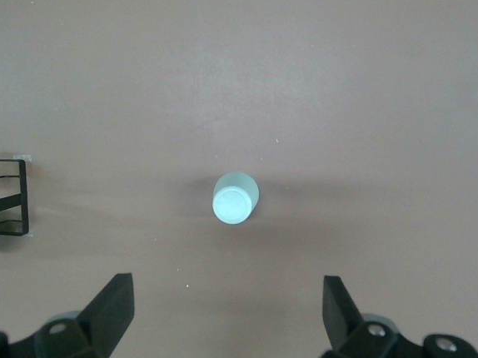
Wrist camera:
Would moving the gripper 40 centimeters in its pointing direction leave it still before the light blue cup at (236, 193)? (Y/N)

N.

